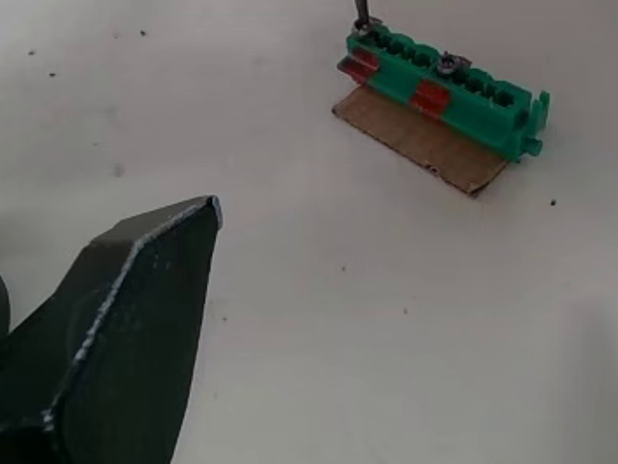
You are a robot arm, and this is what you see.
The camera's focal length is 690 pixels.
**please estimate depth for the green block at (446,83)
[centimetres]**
14.2 centimetres or so.

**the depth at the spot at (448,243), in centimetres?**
I'd estimate 13.5 centimetres.

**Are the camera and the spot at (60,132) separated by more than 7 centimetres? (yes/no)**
Yes

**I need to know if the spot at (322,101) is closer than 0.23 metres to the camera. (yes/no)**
Yes

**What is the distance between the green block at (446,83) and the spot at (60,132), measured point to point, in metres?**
Somewhere around 0.089 metres.

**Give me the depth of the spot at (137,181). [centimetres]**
Roughly 15.5 centimetres from the viewpoint.

